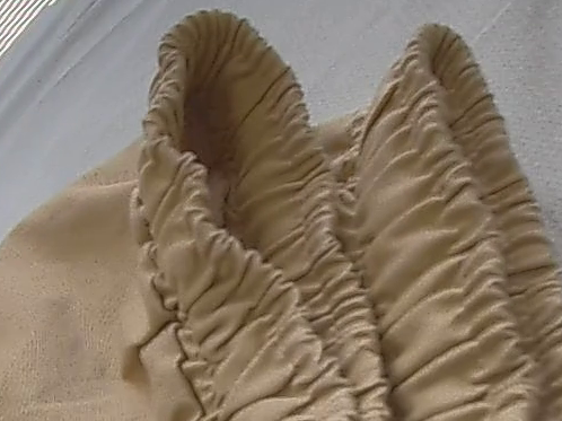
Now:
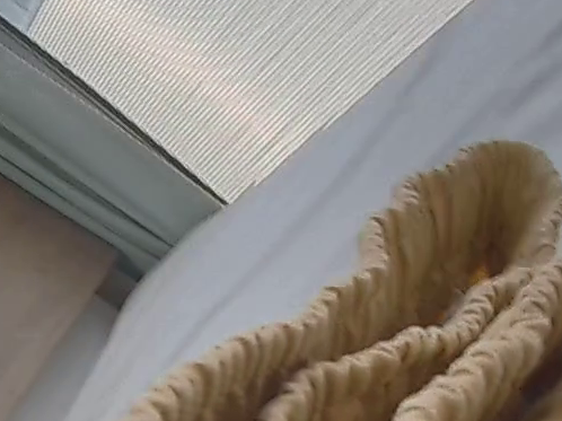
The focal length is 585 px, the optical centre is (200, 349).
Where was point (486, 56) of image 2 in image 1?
out of view
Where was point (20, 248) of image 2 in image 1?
out of view
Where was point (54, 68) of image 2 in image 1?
out of view
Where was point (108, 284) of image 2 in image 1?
out of view
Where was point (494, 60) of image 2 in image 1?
out of view
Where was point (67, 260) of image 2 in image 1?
out of view
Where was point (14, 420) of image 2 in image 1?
out of view
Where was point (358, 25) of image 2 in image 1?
out of view
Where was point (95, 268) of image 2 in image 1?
out of view
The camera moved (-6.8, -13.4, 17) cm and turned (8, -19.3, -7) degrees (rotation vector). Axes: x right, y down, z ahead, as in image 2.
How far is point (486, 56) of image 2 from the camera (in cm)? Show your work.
In image 1: out of view, so can't triangulate
Estimated depth ≈ 52.2 cm
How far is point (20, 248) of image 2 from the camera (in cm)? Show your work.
In image 1: out of view, so can't triangulate
Estimated depth ≈ 120.1 cm
